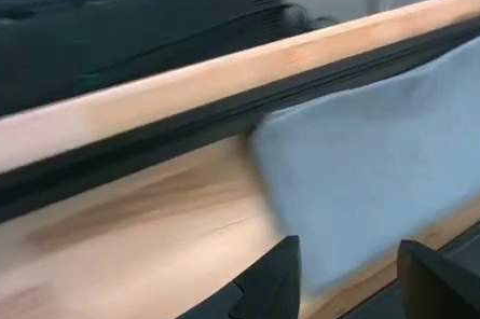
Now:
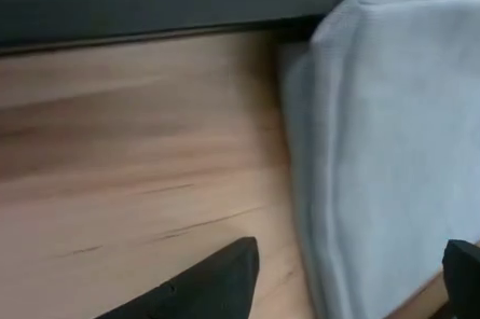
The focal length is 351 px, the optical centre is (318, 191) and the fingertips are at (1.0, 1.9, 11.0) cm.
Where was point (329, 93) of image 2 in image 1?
[268, 160]
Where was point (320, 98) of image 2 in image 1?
[264, 163]
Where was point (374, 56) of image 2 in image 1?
[290, 138]
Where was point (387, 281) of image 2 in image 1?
[344, 252]
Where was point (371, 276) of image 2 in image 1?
[328, 251]
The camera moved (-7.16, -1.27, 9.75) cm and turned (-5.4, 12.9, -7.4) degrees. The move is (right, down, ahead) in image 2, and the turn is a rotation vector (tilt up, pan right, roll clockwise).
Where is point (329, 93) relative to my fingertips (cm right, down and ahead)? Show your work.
Same point in image 1: (268, 160)
Lens distortion: small
Without the rotation = (268, 160) rotated by (5.4, -12.9, 7.4) degrees = (189, 111)
Disparity in x = 189 - 329 = -140 px
Pixels from centre = 189 - 318 = -129 px
Depth = (focal length * move right - pixels from centre * move ahead) / disparity = (351 * (-7.16) - (-129) * 9.75) / (-140) = (-2513.16 - (-1257.75)) / (-140) = -1255.41 / (-140) = 9.0 cm
Right of the camera = (x - centre x) * depth / focal length = (329 - 318) * 9.0 / 351 = 0.3 cm
Down from the camera = (y - centre y) * depth / focal length = (93 - 191) * 9.0 / 351 = -2.5 cm
Offset = (right, down, depth) - fingertips = (0.3, -2.5, 9.0) - (1.0, 1.9, 11.0) = (-0.7, -4.4, -2.0) cm
Is that point where the fingertips would close? no
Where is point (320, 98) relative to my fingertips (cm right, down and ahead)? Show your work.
Same point in image 1: (264, 163)
Lens distortion: small
Without the rotation = (264, 163) rotated by (5.4, -12.9, 7.4) degrees = (184, 114)
Disparity in x = 184 - 320 = -136 px
Pixels from centre = 184 - 318 = -134 px
Depth = (focal length * move right - pixels from centre * move ahead) / disparity = (351 * (-7.16) - (-134) * 9.75) / (-136) = (-2513.16 - (-1306.5)) / (-136) = -1206.66 / (-136) = 8.9 cm
Right of the camera = (x - centre x) * depth / focal length = (320 - 318) * 8.9 / 351 = 0.1 cm
Down from the camera = (y - centre y) * depth / focal length = (98 - 191) * 8.9 / 351 = -2.4 cm
Offset = (right, down, depth) - fingertips = (0.1, -2.4, 8.9) - (1.0, 1.9, 11.0) = (-0.9, -4.3, -2.1) cm
Is that point where the fingertips would close? no
